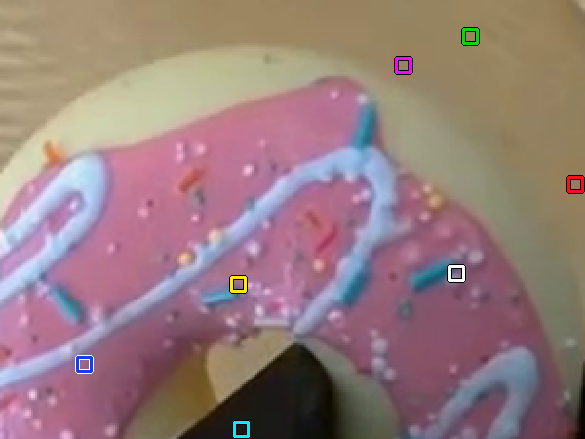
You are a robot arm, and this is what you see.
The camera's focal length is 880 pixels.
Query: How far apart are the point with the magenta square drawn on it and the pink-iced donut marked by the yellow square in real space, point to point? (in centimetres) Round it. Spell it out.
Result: twelve centimetres
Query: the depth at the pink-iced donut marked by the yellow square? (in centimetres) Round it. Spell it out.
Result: nine centimetres
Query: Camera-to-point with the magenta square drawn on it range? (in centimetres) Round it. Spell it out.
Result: twenty centimetres
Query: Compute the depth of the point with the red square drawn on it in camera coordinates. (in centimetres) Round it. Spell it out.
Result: twenty-one centimetres
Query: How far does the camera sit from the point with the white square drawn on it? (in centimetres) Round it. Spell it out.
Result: nine centimetres
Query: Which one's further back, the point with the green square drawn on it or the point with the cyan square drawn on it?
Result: the point with the green square drawn on it
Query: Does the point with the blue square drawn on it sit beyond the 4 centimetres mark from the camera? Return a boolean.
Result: true
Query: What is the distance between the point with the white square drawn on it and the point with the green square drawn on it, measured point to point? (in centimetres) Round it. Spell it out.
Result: thirteen centimetres
